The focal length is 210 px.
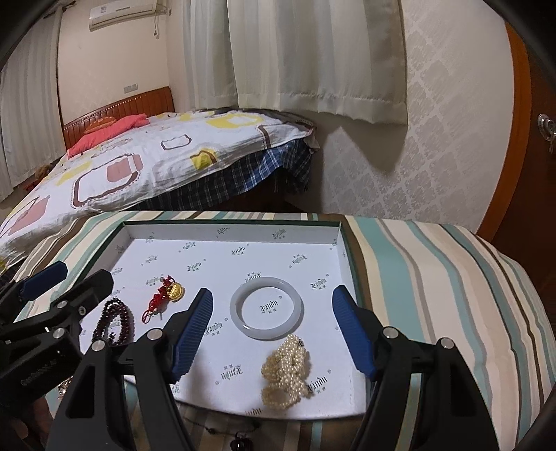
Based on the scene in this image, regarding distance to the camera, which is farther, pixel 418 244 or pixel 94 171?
pixel 94 171

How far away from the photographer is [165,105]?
1899 mm

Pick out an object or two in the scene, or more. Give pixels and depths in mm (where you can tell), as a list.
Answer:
- pearl beads (287, 371): 136 mm
- white bangle (267, 309)
- red charm (165, 298): 204 mm
- striped cloth (434, 278): 206 mm
- dark red bracelet (116, 323)

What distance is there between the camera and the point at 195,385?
0.139m

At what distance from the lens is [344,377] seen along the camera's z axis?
141 mm

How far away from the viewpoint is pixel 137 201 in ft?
1.660

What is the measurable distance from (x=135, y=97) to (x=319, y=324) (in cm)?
269.3

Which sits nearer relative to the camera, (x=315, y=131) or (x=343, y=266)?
(x=343, y=266)

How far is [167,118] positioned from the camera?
166.7 cm

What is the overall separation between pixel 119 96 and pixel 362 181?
2594 mm

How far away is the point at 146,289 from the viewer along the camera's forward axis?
0.219m

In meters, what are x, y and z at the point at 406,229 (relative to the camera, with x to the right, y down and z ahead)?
(0.234, -0.015, 0.315)

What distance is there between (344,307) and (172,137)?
0.832 m

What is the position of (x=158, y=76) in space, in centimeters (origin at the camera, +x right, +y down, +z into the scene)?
(-132.5, -190.0, 169.8)

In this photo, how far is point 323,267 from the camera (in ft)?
0.775

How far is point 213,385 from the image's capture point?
0.462 feet

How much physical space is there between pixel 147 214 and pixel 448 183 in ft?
2.607

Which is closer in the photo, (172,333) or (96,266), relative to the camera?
(172,333)
